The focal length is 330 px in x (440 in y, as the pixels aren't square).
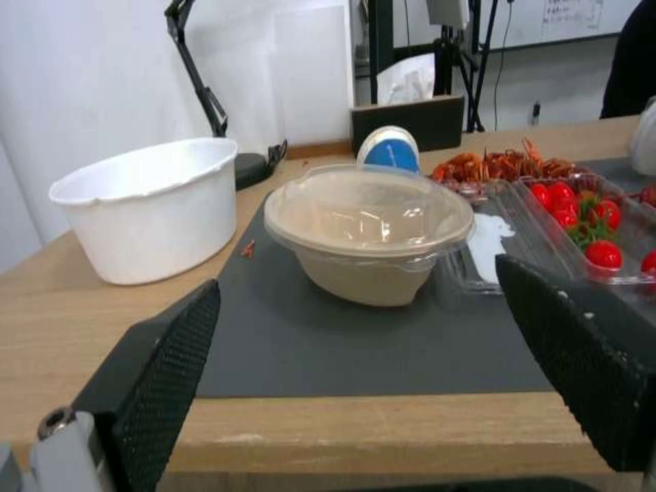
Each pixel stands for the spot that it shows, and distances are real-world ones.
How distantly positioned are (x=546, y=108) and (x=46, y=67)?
3049 mm

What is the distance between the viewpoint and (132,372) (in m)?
0.07

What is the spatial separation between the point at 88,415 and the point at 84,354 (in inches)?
12.47

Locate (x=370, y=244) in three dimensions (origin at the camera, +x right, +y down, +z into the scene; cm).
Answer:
(3.3, -0.3, 25.4)

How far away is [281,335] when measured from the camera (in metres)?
0.30

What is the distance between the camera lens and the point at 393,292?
0.28m

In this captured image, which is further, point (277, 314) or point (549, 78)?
point (549, 78)

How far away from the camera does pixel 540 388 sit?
219mm

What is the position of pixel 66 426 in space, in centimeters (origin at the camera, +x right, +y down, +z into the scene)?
(-4.9, 2.5, 6.3)

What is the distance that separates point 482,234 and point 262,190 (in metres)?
0.40

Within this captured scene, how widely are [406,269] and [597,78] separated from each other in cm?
313.2

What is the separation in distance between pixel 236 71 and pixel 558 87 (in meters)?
2.73

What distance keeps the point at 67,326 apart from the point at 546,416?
44.5 cm

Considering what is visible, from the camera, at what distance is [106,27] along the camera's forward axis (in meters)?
0.75

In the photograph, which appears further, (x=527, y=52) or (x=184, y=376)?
(x=527, y=52)

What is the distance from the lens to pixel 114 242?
14.64 inches

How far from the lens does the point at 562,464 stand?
0.19 meters

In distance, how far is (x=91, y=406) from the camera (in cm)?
6.8

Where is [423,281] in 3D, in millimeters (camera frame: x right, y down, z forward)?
(83, 20, 284)

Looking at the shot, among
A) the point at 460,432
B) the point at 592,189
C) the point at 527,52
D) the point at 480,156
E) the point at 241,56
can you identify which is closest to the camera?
the point at 460,432

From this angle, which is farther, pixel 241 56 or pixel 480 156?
pixel 241 56

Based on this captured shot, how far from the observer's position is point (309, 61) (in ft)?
2.33

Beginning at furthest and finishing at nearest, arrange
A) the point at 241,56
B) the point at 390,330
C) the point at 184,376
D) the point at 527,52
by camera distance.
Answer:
the point at 527,52, the point at 241,56, the point at 390,330, the point at 184,376
